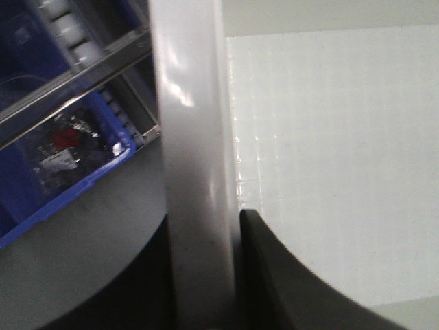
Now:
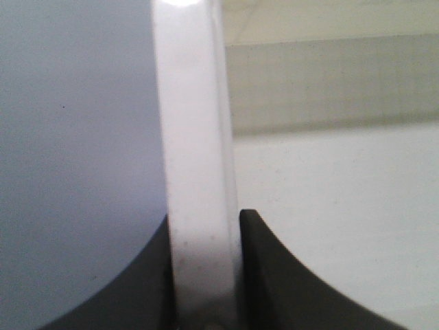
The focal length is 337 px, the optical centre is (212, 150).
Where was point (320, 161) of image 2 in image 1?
[320, 160]
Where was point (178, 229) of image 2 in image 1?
moved
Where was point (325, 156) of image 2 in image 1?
[325, 154]
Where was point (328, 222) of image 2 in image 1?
[328, 220]
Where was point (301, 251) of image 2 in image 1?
[301, 249]
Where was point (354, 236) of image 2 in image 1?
[354, 234]
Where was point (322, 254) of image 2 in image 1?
[321, 252]
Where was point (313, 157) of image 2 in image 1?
[313, 155]
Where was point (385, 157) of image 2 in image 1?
[385, 156]
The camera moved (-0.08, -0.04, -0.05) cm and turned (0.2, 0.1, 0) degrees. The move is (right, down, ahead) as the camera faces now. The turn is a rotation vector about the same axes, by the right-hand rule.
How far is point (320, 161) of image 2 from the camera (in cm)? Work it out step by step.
Match in image 1: (320, 160)
Lens distortion: small
With the camera's turn undone = (320, 160) rotated by (-0.2, -0.1, 0) degrees = (319, 161)
Parallax in x = 319 − 320 = -1 px, too small to triangulate
Estimated depth ≈ 30.6 cm
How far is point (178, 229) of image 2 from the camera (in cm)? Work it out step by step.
Match in image 1: it moved, so can't triangulate
Estimated depth ≈ 8.3 cm
